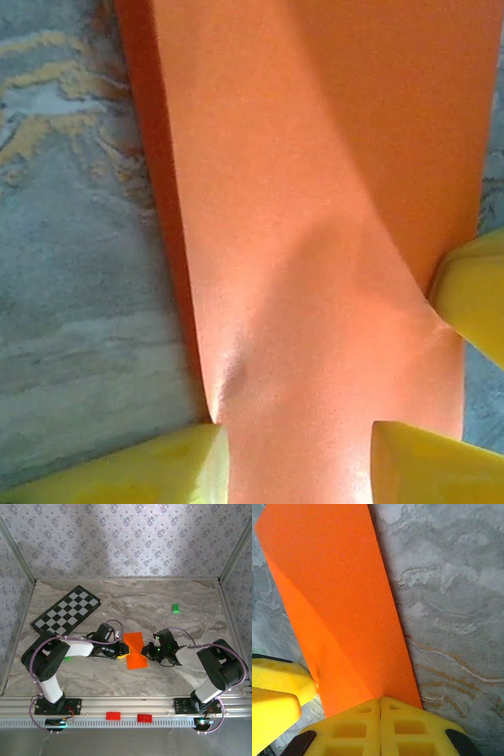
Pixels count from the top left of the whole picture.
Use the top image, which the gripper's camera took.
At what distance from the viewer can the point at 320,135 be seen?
0.091m

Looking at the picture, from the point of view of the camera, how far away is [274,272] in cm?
9.3

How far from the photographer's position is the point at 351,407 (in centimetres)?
12.6

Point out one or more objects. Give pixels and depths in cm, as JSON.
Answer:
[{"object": "folded orange sheet", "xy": [324, 128], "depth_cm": 9.1}]

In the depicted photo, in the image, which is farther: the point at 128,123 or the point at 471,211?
the point at 471,211

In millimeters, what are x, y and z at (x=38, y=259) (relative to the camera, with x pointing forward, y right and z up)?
(65, -25, -1)

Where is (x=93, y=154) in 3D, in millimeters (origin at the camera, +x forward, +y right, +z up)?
(66, -19, 12)

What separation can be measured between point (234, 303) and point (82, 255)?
2.8 cm

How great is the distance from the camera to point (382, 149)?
4.11 inches

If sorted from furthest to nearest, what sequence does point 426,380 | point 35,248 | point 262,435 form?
point 426,380, point 262,435, point 35,248

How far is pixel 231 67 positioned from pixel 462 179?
0.081m

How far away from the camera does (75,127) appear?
0.063 meters

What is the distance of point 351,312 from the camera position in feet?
0.375

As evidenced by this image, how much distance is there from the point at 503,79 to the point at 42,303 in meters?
0.127

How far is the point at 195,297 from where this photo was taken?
8.2cm

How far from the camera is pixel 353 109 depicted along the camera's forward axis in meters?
0.095

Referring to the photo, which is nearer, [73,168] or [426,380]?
[73,168]

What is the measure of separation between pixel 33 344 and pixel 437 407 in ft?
0.440
